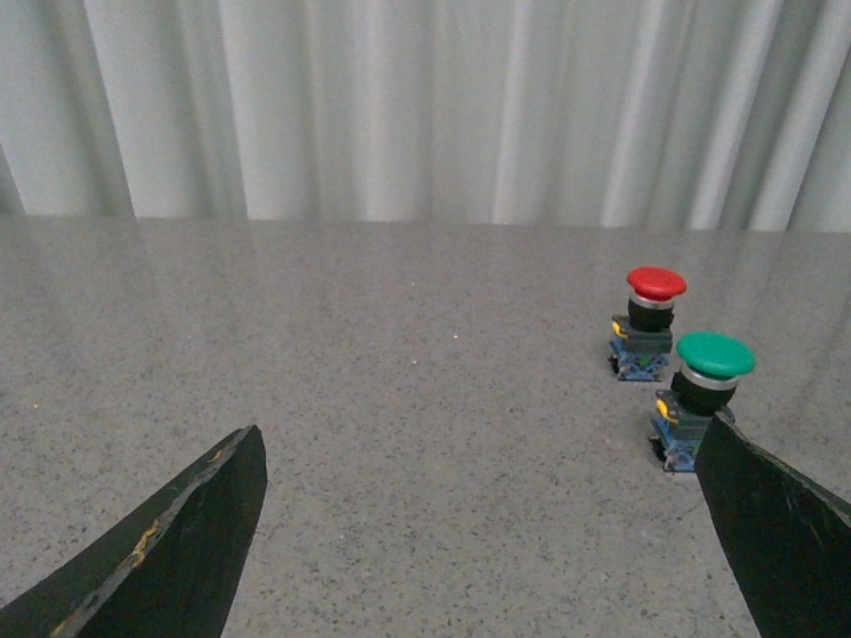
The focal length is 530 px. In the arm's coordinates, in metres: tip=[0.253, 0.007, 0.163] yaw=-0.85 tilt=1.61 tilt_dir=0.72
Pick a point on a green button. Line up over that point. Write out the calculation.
Green button: pixel (702, 400)
Where the gripper would land: below the image
Offset right in the image ≈ 0.141 m
Offset up in the image ≈ 0.149 m
Image right, in the arm's axes = (cos(yaw), sin(yaw)) = (cos(-0.85), sin(-0.85)) = (0.660, -0.751)
Image up, in the arm's axes = (-sin(yaw), cos(yaw)) = (0.751, 0.660)
Move = offset right × image right + offset up × image up = 0.141 × (0.660, -0.751) + 0.149 × (0.751, 0.660) = (0.205, -0.008) m
Target = tip + move = (0.253, 0.007) + (0.205, -0.008) = (0.458, -0.001) m
Length of the move = √(0.205² + (-0.008)²) = 0.205 m
Already lined up (within 0.02 m)? 0.205 ≥ 0.02, so no
